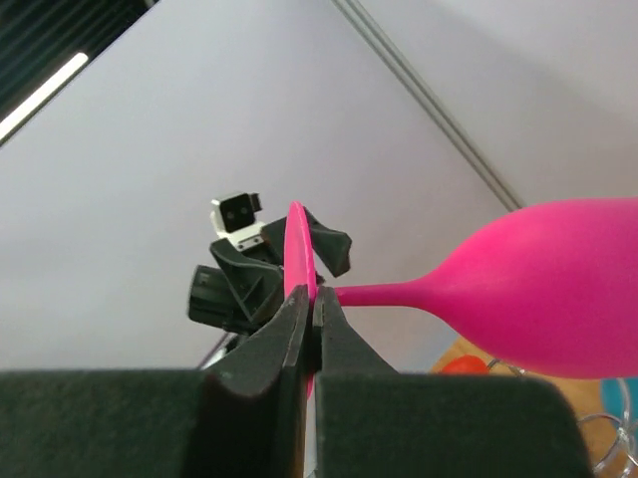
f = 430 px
[request] What depth does the camera see the spot at pixel [278, 347] at?
[reply] 89 millimetres.
[request] What is the direct line distance between the spot at pixel [342, 72] and the spot at pixel [306, 314]?
[reply] 878 millimetres.
[request] Estimate the distance from the camera to the spot at pixel [421, 349].
[reply] 998 millimetres.
[request] Which one is less deep in the scene, the spot at pixel [306, 314] or the spot at pixel [127, 175]?
[reply] The spot at pixel [306, 314].
[request] Judging from the image, how far is the spot at pixel [278, 347] from the spot at pixel [421, 349]?
[reply] 972 millimetres.
[request] What's farther from the viewpoint: the spot at pixel [62, 207] or the spot at pixel [467, 153]?
[reply] The spot at pixel [467, 153].
[request] Say the depth of the spot at pixel [342, 72].
[reply] 905 millimetres.
[request] Estimate, in the real 3D scene, the distance from the spot at pixel [467, 153] to the spot at pixel [127, 175].
[reply] 726 millimetres.
